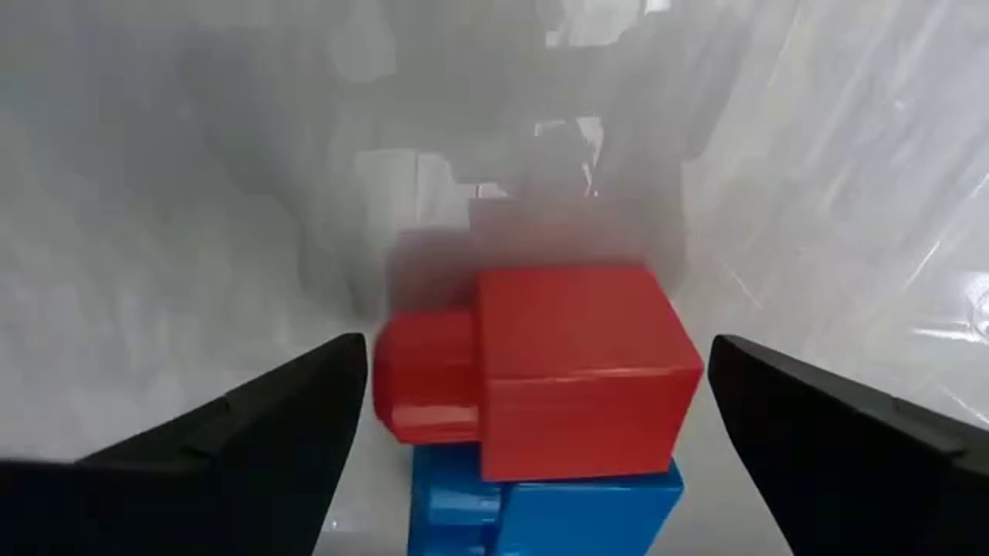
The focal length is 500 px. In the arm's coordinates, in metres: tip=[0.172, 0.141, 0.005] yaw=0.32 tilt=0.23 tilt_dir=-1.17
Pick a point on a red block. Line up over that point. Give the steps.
Red block: at (580, 371)
Where the gripper would land: (538, 364)
Error right in the image ≈ 0.005 m
Error up in the image ≈ 0.013 m
Image right, in the arm's axes = (cos(yaw), sin(yaw)) = (cos(0.32), sin(0.32)) = (0.949, 0.315)
Image up, in the arm's axes = (-sin(yaw), cos(yaw)) = (-0.315, 0.949)
Move = error right × image right + error up × image up = 0.005 × (0.949, 0.315) + 0.013 × (-0.315, 0.949) = (0.001, 0.014) m
New position = tip + move = (0.172, 0.141) + (0.001, 0.014) = (0.173, 0.155) m
Length of the move = √(0.001² + 0.014²) = 0.014 m
Lined up before the move (within 0.02 m)? 0.014 < 0.02, so yes
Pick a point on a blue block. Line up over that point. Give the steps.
Blue block: at (549, 502)
Where the gripper would land: (538, 364)
Error right in the image ≈ 0.003 m
Error up in the image ≈ -0.027 m
Image right, in the arm's axes = (cos(yaw), sin(yaw)) = (cos(0.32), sin(0.32)) = (0.949, 0.315)
Image up, in the arm's axes = (-sin(yaw), cos(yaw)) = (-0.315, 0.949)
Move = error right × image right + error up × image up = 0.003 × (0.949, 0.315) + (-0.027) × (-0.315, 0.949) = (0.011, -0.025) m
New position = tip + move = (0.172, 0.141) + (0.011, -0.025) = (0.183, 0.116) m
Length of the move = √(0.011² + (-0.025)²) = 0.027 m
Lined up before the move (within 0.02 m)? 0.027 ≥ 0.02, so no
